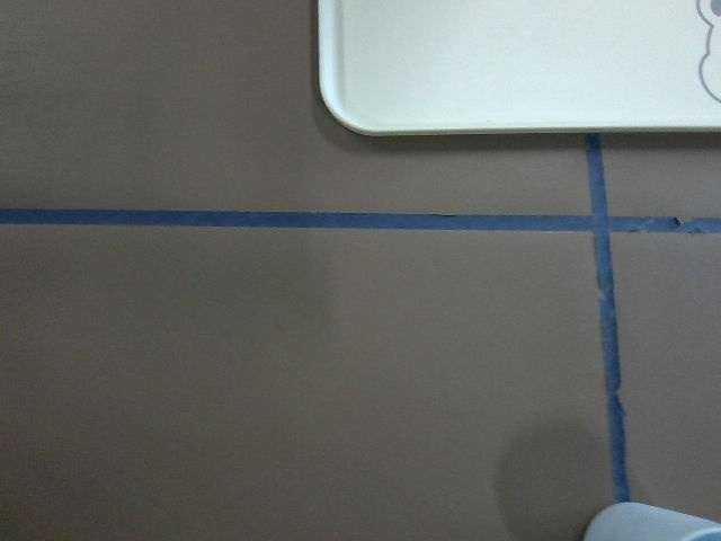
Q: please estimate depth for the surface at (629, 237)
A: about 32.6 cm
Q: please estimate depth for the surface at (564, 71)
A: about 34.2 cm
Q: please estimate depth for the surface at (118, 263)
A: about 32.4 cm
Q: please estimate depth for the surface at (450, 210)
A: about 32.9 cm
